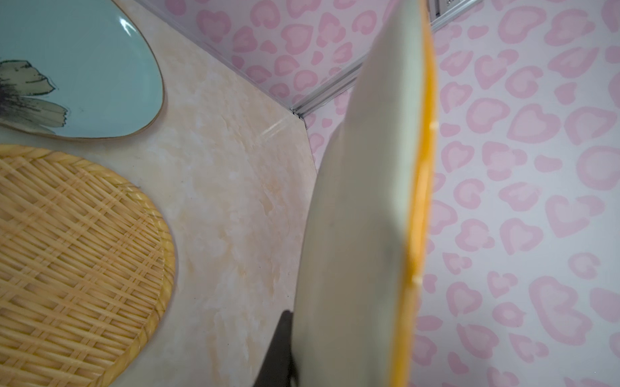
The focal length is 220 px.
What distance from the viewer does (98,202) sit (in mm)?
199

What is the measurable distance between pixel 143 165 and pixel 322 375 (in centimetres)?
28.1

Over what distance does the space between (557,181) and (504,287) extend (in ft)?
0.665

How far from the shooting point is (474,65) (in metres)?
0.491

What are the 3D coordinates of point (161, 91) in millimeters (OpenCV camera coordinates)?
(-182, -117, 279)

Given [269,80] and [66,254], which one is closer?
[66,254]

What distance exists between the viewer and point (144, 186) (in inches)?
9.75

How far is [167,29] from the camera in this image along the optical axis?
34.8 cm

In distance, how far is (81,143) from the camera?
0.703ft

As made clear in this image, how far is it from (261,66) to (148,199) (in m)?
0.450

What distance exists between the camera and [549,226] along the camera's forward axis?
1.314ft

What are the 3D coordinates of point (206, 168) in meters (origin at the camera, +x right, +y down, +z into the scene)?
(-0.148, -0.033, 0.325)

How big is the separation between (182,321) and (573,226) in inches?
24.18

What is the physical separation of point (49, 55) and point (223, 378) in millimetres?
346

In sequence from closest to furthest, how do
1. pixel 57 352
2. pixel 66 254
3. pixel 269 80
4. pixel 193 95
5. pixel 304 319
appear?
pixel 304 319
pixel 57 352
pixel 66 254
pixel 193 95
pixel 269 80

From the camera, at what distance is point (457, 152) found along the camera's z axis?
19.19 inches

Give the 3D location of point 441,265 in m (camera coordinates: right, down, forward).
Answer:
(0.280, 0.144, 0.475)

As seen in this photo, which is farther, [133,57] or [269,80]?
[269,80]

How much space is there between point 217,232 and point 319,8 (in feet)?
1.518

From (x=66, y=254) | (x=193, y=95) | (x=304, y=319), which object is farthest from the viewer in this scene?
(x=193, y=95)

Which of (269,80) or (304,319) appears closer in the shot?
(304,319)

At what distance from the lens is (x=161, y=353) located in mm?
212

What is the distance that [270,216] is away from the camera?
1.321ft
